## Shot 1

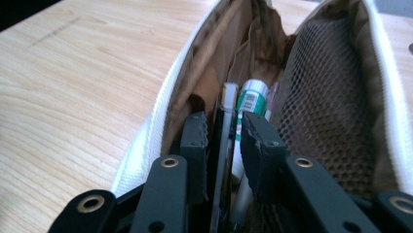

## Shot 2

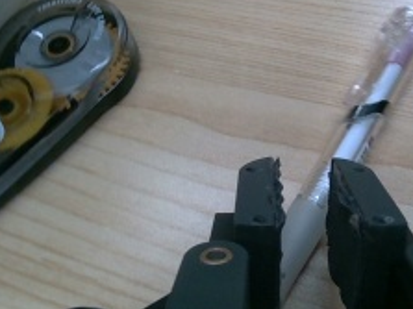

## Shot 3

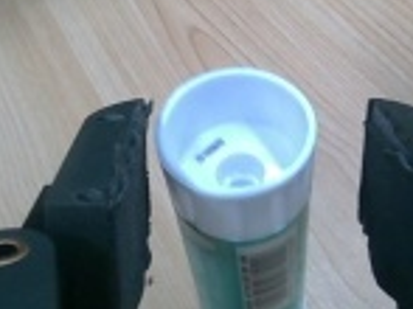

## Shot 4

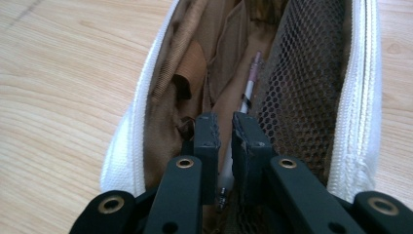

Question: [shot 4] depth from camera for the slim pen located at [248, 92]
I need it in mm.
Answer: Its depth is about 187mm.

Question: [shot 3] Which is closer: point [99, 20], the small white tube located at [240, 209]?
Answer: The small white tube located at [240, 209] is closest.

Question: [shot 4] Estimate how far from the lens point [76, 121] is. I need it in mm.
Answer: It's 199mm away.

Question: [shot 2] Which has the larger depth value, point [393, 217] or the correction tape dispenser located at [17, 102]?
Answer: The correction tape dispenser located at [17, 102], by depth.

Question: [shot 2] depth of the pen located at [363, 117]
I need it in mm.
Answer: Around 126mm.

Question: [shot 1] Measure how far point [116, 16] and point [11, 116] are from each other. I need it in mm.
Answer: 205mm

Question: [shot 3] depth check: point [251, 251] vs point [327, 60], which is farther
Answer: Point [327, 60] is more distant.

